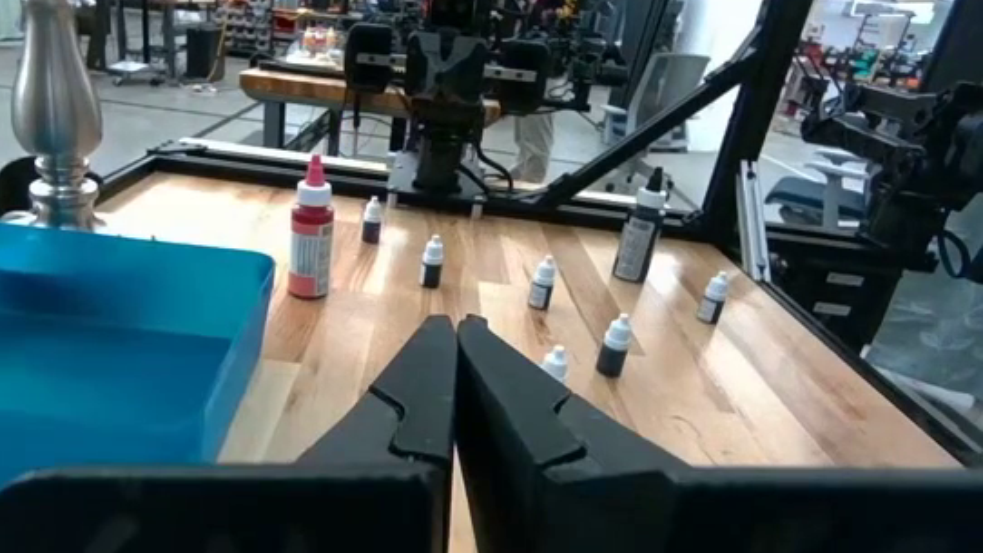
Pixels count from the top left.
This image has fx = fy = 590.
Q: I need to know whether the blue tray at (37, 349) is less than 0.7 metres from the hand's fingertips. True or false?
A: true
